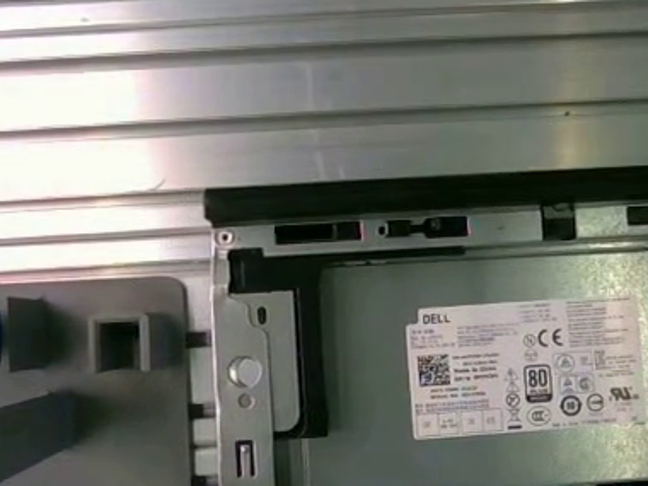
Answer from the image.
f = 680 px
[request] Is the surface at column 67, row 185 at less than 24 in from the camera?
[reply] yes
[request] Give me the depth of the surface at column 268, row 225. Round it.
[reply] 8 in
[request] I'm trying to tell which is farther from the camera, the surface at column 70, row 164 or the surface at column 526, row 408.
[reply] the surface at column 70, row 164
[request] From the camera's point of view, is the surface at column 219, row 249 or the surface at column 572, row 86 farther away?
[reply] the surface at column 572, row 86
